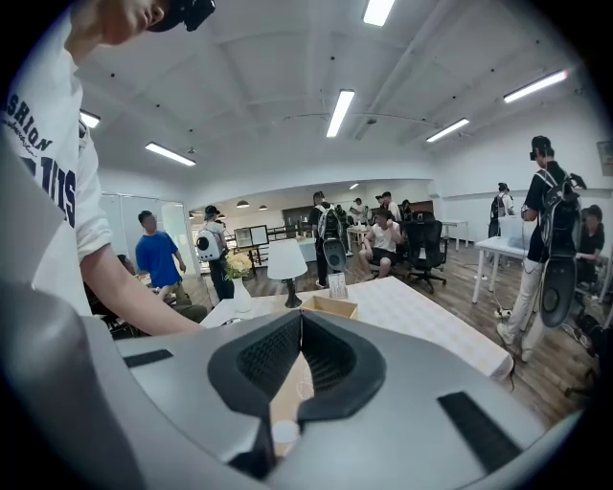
Input: What's the distance to pixel (281, 215) from the camera position, in feet? Number only.
Output: 16.1
Input: Report the point-to-point distance between pixel (286, 270) and pixel (293, 293). (in feet) Number only.
Output: 0.6
Input: So is pixel (293, 138) further from the camera than 7 ft, would you say? Reply YES or NO.
Output: YES
Input: What's the distance to pixel (269, 259) from the camera position, in feet? Number only.
Output: 2.5
Input: So how far away from us is pixel (293, 293) in this picture, in feet? Number only.
Output: 2.6
